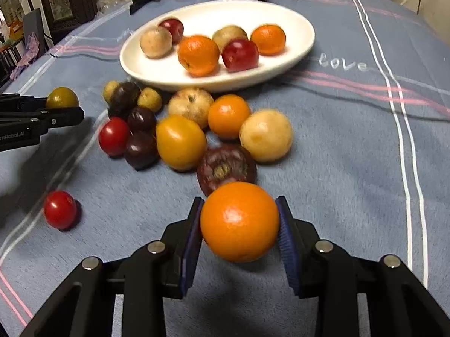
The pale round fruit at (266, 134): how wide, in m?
0.037 m
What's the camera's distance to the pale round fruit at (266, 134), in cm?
15.6 cm
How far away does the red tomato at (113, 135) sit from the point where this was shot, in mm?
174 mm
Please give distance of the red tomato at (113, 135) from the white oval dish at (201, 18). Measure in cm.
27.8 cm
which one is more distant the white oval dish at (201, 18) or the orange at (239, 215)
the white oval dish
